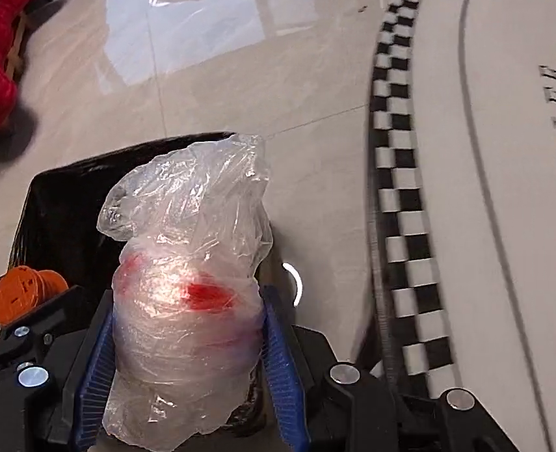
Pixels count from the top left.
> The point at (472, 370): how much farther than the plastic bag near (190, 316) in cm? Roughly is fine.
5
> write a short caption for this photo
a gripper holds a crumpled clear plastic bag with a red mark over a black bin.
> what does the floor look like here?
it's a shiny, light-coloured tiled floor.
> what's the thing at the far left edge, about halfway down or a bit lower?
a rounded orange object, partly cut off
